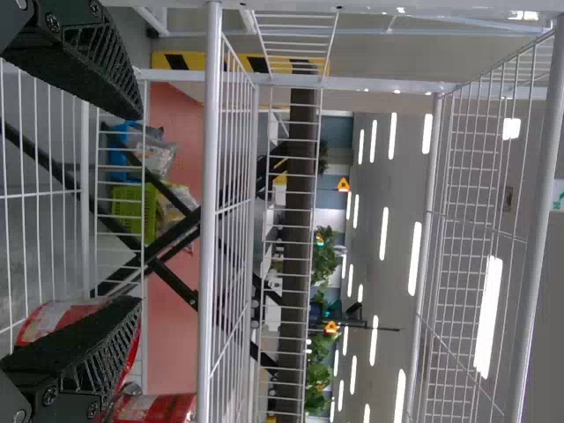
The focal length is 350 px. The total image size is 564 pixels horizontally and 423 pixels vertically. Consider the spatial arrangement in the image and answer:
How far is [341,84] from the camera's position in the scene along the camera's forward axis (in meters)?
0.500

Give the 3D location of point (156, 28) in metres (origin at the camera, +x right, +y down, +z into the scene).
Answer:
(-0.525, -0.755, 1.443)

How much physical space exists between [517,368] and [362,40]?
4.793 ft

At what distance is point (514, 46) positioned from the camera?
1.404 m

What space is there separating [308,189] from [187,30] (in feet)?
4.445

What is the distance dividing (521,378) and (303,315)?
297 mm

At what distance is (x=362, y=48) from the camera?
4.786ft

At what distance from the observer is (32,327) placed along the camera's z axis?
0.411 metres

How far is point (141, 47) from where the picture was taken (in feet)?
4.839

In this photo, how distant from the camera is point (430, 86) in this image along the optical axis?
50.8 centimetres

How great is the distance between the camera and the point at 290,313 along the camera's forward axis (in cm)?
52.2

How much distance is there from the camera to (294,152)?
0.499 meters

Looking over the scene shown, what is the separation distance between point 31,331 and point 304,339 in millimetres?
359

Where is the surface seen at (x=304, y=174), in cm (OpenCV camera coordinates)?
(3.3, -4.8, 49.3)

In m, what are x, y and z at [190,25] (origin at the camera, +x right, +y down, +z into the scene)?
(-0.399, -0.809, 1.517)

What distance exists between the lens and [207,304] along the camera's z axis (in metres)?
0.283
